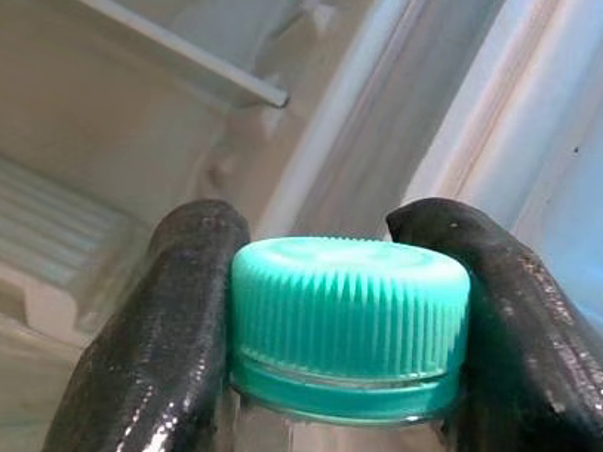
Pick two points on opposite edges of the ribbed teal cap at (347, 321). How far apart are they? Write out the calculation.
Real size ≈ 2.2 cm
Opposite edges: (341, 422), (353, 239)
Size in the image = √((353 - 341)² + (422 - 239)²) = 183 px
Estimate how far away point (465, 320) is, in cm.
7.0
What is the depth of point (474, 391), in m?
0.07
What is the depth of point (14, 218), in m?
0.41
